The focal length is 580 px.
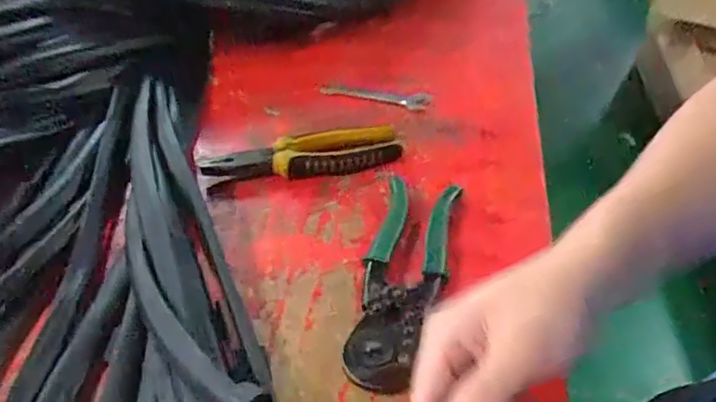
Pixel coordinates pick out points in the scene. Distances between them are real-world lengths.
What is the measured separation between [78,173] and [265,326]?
0.803 feet

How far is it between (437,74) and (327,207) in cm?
71.2

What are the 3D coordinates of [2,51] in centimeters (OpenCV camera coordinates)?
(-42.1, -17.7, 66.9)

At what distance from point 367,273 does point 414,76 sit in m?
0.738

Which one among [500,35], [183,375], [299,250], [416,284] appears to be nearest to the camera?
[183,375]

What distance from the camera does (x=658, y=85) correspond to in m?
1.934

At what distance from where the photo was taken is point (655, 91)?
6.384 feet

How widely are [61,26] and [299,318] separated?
1.579ft

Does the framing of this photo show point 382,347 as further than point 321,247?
No

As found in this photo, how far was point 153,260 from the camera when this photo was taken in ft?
1.483

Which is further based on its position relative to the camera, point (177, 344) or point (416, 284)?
point (416, 284)

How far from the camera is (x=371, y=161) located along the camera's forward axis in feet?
1.886

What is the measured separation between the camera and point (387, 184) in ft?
1.848

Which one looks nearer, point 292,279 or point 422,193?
point 292,279

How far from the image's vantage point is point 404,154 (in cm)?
60.2

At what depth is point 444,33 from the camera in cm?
112.5

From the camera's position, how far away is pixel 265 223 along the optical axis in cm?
53.0

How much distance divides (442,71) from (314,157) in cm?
69.4

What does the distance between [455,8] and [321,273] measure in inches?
30.47

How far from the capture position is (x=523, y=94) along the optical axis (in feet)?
4.565

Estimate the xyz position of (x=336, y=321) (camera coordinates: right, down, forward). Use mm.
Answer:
(-17, 92, 439)

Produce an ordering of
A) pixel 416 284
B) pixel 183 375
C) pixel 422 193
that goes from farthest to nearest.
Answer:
pixel 422 193
pixel 416 284
pixel 183 375

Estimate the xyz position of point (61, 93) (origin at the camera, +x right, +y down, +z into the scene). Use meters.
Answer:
(-0.326, -0.118, 0.622)
